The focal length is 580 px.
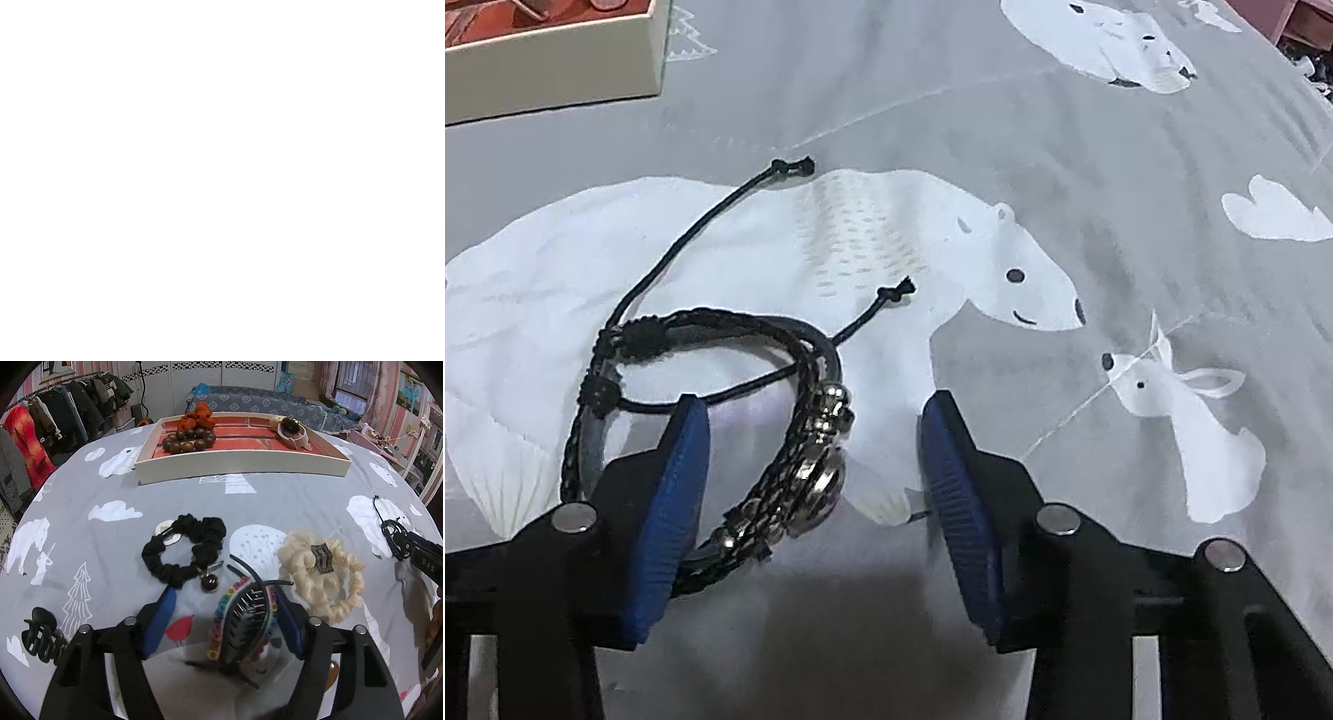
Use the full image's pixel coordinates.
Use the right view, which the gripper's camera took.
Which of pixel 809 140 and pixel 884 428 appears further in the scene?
pixel 809 140

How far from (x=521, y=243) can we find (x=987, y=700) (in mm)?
169

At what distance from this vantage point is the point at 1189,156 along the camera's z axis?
0.207 meters

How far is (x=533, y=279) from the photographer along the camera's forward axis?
0.140 meters

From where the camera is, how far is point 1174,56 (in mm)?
258

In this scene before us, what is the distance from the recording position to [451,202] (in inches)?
5.88

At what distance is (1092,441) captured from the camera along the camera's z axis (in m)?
0.137

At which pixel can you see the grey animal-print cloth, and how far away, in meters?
(1139, 118), 0.217 meters

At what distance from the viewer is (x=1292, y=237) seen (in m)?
0.191

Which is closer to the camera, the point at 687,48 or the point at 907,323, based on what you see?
the point at 907,323

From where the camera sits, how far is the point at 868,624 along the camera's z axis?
11.0 centimetres

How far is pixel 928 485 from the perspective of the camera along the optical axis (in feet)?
0.407

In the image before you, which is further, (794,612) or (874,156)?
(874,156)

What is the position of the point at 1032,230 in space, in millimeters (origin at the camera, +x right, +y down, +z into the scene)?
(43, -37, 168)

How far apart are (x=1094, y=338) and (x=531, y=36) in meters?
0.206

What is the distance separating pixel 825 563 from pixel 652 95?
0.175 meters

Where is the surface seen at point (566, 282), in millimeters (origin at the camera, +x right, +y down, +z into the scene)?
(-87, -19, 141)

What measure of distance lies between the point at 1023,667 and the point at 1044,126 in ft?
0.586
